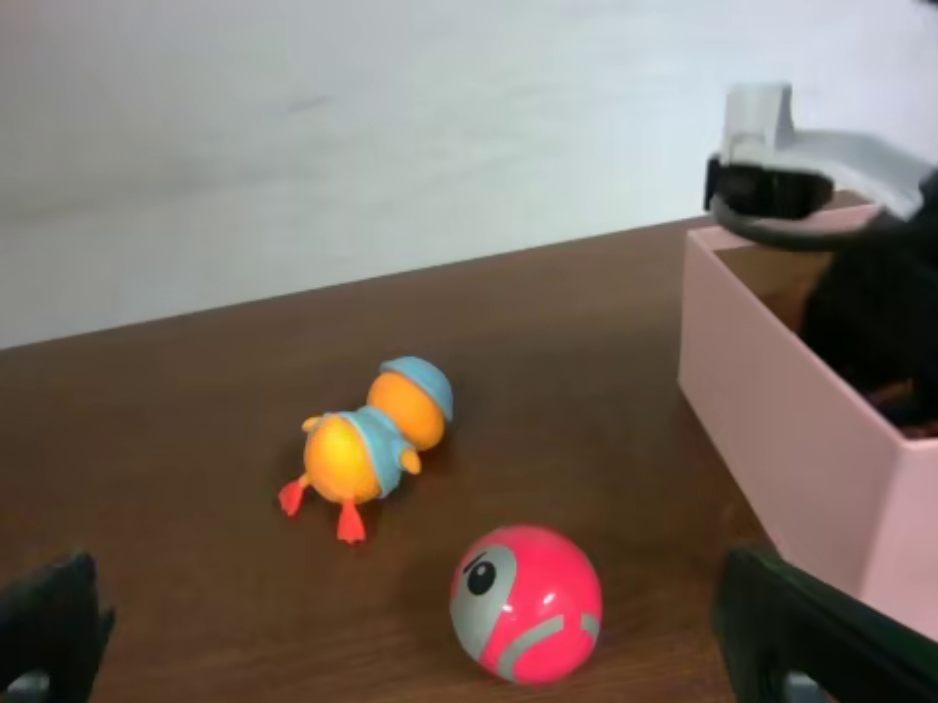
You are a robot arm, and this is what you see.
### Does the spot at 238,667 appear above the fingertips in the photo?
No.

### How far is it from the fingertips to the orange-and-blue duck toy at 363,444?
Roughly 9.5 in.

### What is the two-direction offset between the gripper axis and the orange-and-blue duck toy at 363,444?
Left: 1.1 in / down: 4.6 in.

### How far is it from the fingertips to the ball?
Roughly 5.7 in.

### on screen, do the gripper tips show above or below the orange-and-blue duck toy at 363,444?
Below.

